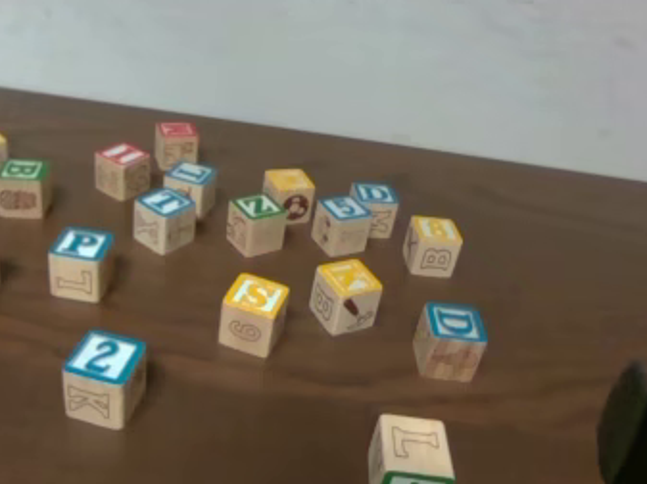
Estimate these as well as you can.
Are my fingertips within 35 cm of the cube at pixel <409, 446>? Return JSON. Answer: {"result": true}
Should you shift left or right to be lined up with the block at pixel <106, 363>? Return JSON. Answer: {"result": "left"}
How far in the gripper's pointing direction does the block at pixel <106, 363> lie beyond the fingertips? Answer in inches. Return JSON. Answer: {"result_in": 6.3}
